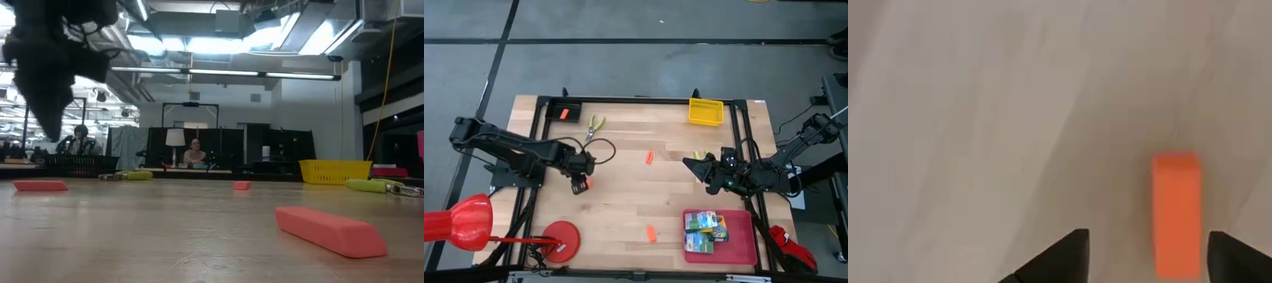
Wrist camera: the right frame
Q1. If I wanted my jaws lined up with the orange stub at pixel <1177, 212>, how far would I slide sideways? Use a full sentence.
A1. The arm's lateral step to align the jaws with the orange stub at pixel <1177, 212> is 0.019 m right.

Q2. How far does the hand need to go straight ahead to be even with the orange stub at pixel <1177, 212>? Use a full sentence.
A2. The forward distance from the fingertips along the tool axis to the orange stub at pixel <1177, 212> is 0.054 m.

